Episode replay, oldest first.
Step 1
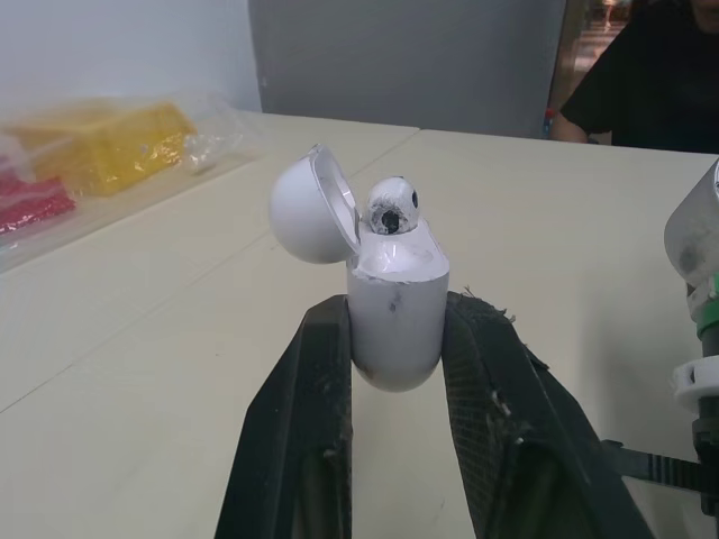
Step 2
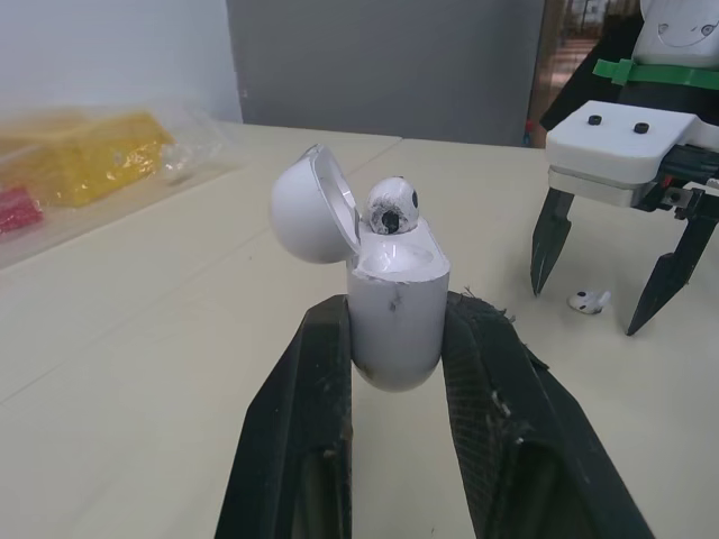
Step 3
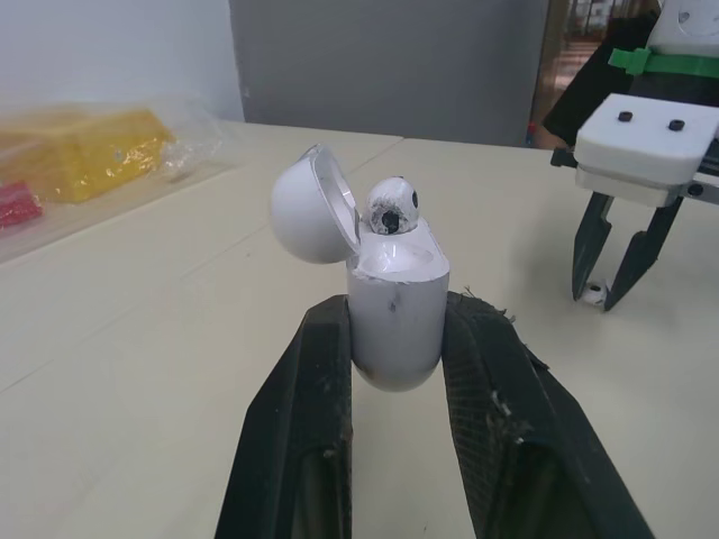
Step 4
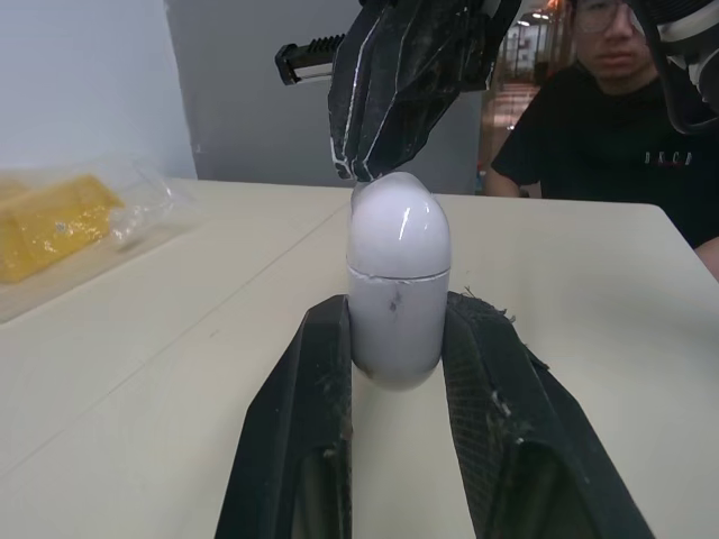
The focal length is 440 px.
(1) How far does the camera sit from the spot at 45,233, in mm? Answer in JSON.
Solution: {"result_mm": 416}
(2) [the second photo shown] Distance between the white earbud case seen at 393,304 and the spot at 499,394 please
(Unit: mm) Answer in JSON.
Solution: {"result_mm": 25}
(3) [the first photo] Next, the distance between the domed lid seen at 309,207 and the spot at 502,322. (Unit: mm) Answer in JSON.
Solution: {"result_mm": 40}
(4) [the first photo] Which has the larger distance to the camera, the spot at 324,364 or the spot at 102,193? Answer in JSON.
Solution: {"result": "spot at 102,193"}
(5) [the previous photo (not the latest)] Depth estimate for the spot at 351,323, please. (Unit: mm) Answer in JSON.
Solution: {"result_mm": 87}
